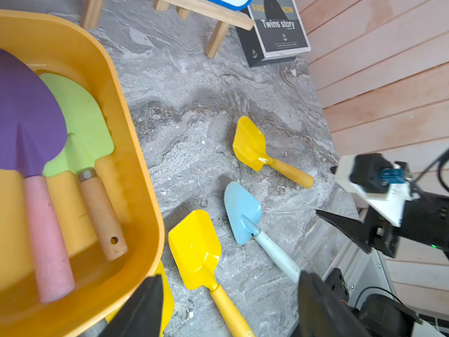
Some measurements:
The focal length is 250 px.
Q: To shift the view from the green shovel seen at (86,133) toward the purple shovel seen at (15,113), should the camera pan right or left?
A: left
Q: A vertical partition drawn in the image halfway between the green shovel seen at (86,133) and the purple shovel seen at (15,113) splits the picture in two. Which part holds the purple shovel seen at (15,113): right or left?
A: left
